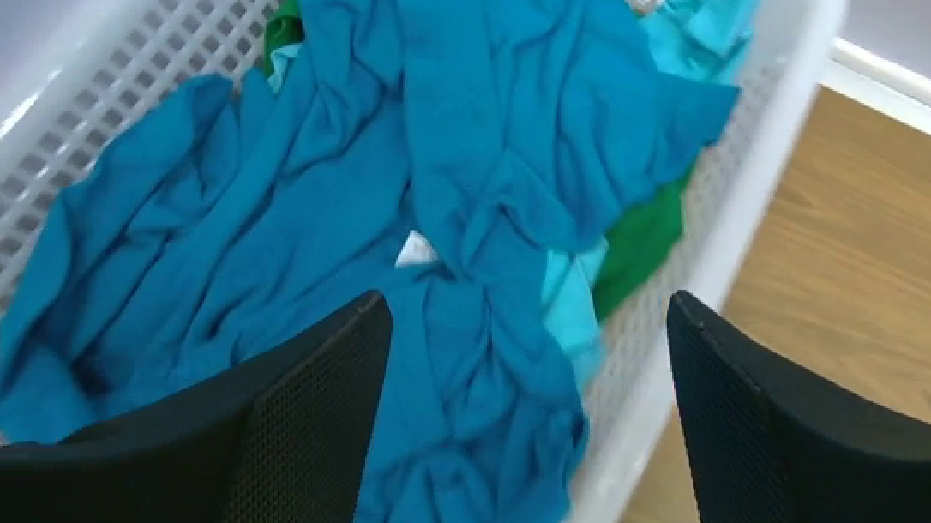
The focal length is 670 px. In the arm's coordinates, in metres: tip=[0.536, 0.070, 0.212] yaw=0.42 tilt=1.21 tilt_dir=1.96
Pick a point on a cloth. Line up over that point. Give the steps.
Cloth: pixel (470, 26)
Going straight down, the gripper lands at: (514, 371)
Gap right in the picture ≈ -0.023 m
Gap up in the picture ≈ 0.150 m
Picture right, in the arm's axes = (cos(yaw), sin(yaw)) = (cos(0.42), sin(0.42)) = (0.913, 0.408)
Picture up, in the arm's axes = (-sin(yaw), cos(yaw)) = (-0.408, 0.913)
Move = gap right * picture right + gap up * picture up = -0.023 * (0.913, 0.408) + 0.150 * (-0.408, 0.913) = (-0.082, 0.128) m
Target = tip + move = (0.536, 0.070) + (-0.082, 0.128) = (0.454, 0.198) m
Distance to move = sqrt((-0.082)^2 + 0.128^2) = 0.152 m
Lined up already (within 0.02 m)? 0.152 >= 0.02, so no
